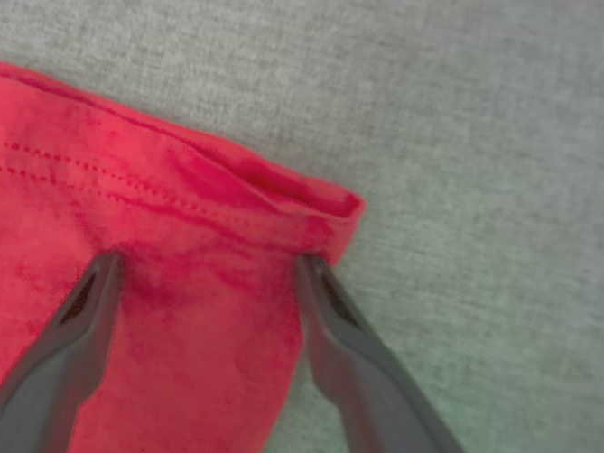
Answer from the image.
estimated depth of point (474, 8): 13 cm.
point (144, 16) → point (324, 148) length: 6 cm.
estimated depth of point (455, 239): 12 cm.
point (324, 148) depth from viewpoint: 12 cm.
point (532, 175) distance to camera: 13 cm.
